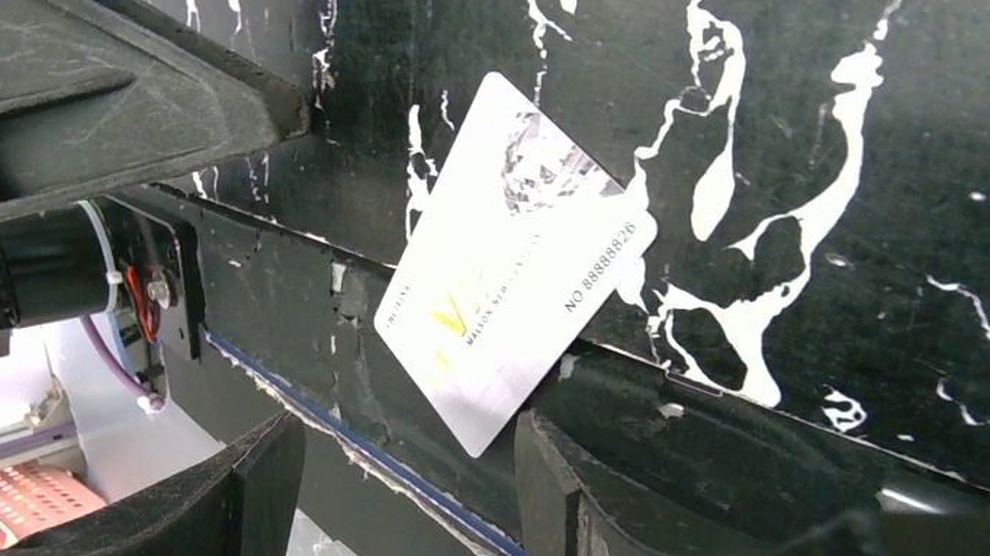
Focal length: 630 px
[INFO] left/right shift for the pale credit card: 3.0 centimeters to the right.
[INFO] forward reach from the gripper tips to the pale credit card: 2.9 centimeters.
